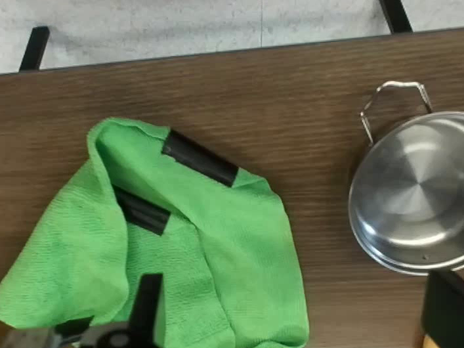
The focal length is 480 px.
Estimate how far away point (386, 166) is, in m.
0.306
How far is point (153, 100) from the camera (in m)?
0.303
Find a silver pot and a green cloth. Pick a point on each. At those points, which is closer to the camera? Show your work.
Silver pot: at (438, 189), depth ~ 31.0 cm
Green cloth: at (233, 320), depth ~ 35.0 cm
Compare the depths: 31.0 < 35.0
Closer: silver pot
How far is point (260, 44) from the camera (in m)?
1.009
